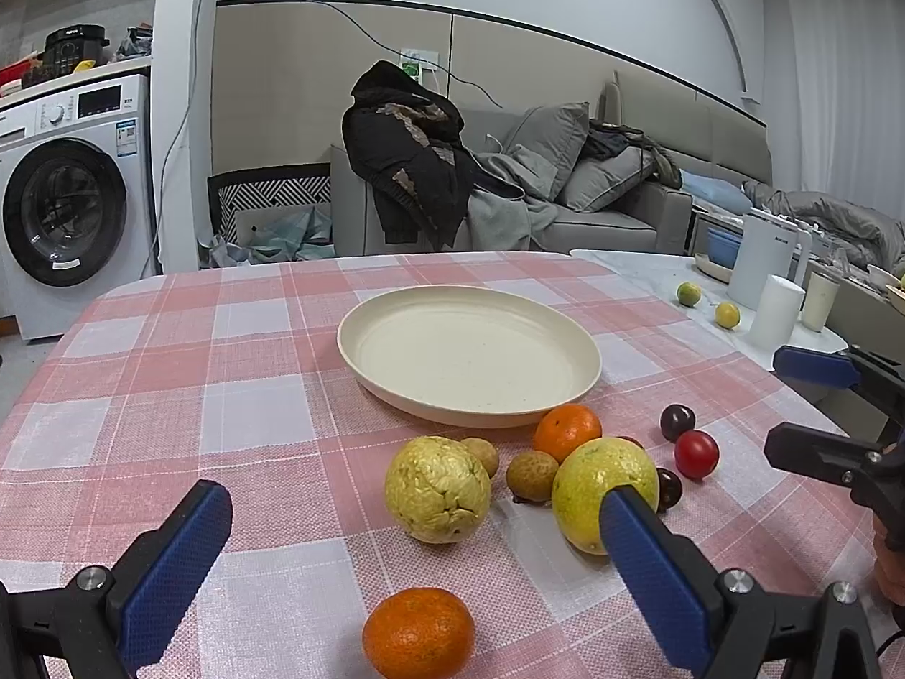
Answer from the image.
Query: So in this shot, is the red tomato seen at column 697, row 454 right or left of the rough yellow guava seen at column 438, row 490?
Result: right
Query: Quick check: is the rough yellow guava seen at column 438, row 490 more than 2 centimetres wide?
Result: yes
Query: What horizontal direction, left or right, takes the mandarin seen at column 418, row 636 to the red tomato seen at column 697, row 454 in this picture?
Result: right
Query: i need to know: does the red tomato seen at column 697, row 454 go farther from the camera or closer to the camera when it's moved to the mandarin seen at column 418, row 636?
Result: closer
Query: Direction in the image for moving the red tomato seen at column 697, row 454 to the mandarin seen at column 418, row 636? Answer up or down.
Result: down
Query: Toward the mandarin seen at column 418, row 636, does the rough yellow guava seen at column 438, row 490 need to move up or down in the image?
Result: down
